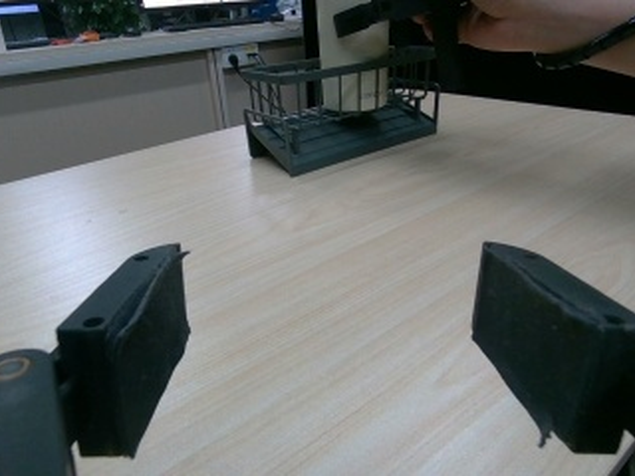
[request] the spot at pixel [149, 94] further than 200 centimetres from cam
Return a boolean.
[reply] False
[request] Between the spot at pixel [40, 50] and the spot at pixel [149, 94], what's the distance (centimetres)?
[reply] About 40.2 centimetres
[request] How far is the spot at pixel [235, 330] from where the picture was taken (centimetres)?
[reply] About 25.0 centimetres
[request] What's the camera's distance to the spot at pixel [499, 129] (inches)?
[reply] About 23.2 inches
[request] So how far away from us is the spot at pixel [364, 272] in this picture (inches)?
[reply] About 11.7 inches
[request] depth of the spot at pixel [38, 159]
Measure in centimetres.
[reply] About 152.7 centimetres
